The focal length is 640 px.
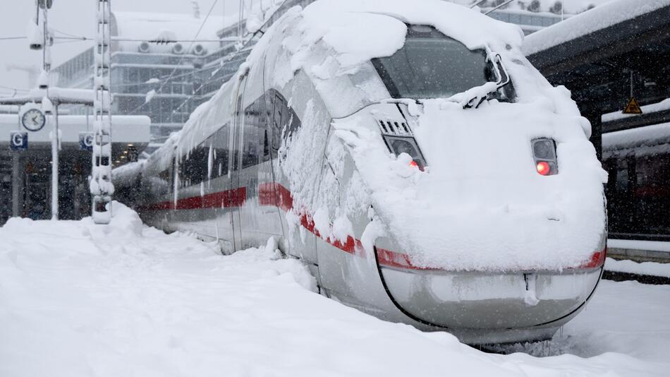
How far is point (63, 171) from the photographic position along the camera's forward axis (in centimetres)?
3325

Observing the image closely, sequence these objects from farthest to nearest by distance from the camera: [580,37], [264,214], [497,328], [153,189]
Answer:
[153,189], [580,37], [264,214], [497,328]

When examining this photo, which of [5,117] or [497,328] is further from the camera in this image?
[5,117]

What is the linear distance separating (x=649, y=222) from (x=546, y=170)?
12.1m

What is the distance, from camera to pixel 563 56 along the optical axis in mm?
8617

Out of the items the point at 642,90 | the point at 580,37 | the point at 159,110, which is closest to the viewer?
the point at 580,37

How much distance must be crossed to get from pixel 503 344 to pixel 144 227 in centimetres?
1692

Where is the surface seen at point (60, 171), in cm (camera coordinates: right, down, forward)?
(-1416, -89, 3319)

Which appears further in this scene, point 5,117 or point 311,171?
point 5,117

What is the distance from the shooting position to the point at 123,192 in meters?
28.7

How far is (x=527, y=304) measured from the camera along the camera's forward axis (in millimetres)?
3656

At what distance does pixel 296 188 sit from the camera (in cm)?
518

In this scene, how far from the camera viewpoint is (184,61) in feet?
224

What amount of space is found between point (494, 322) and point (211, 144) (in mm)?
6678

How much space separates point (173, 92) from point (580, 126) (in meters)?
67.3

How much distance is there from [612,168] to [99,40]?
1173cm

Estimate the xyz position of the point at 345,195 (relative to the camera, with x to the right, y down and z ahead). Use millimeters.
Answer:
(66, 43, 4152)

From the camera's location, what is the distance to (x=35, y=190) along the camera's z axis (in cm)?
3178

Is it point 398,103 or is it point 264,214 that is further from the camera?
point 264,214

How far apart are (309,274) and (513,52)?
2369mm

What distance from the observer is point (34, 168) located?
99.3 ft

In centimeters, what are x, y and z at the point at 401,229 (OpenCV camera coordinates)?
(38, 23, 366)

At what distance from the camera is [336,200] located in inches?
169
